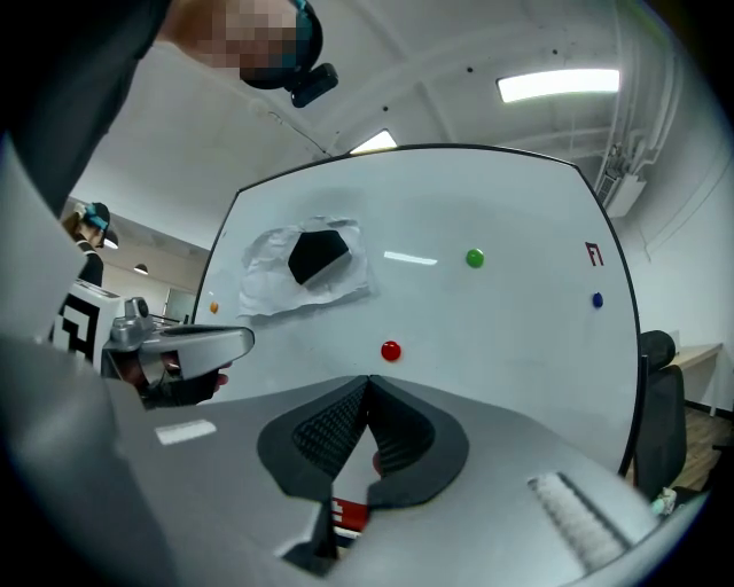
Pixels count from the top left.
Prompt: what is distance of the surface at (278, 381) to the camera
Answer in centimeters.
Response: The depth is 27.9 cm.

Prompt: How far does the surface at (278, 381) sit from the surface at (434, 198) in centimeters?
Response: Close to 47.2 cm.

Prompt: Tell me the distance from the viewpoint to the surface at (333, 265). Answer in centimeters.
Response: I'd say 30.9 cm.

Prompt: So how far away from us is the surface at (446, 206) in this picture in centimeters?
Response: Depth: 31.0 cm.

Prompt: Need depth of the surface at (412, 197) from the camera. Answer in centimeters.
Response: 33.2 cm.

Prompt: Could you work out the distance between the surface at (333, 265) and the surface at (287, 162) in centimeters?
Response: Straight line: 310.6 cm.

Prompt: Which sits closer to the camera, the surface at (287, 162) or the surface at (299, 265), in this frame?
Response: The surface at (299, 265), it seems.

